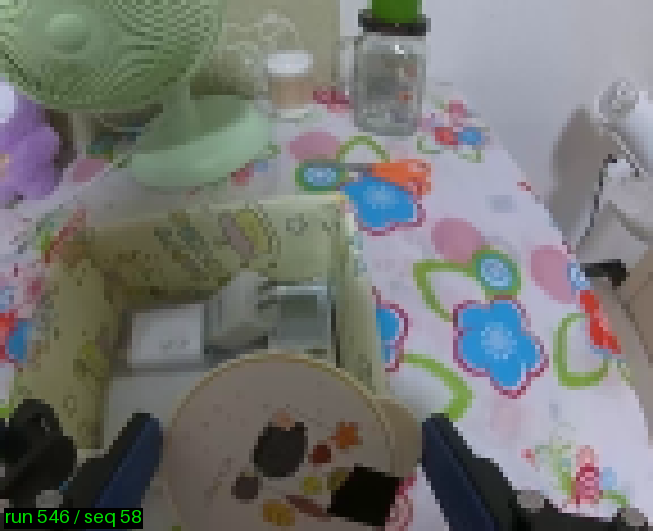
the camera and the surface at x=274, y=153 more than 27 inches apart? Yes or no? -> no
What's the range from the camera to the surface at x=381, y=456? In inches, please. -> About 4.2 inches.
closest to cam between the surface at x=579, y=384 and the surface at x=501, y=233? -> The surface at x=579, y=384 is closest.
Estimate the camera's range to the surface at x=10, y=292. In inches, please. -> Maybe 12.7 inches.
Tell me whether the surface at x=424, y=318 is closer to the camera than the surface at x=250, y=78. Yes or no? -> yes
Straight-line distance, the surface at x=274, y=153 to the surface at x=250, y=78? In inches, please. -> I get 6.3 inches.
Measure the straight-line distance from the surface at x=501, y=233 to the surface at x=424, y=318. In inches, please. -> ~5.1 inches
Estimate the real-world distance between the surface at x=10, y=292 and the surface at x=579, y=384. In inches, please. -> They're about 21.9 inches apart.
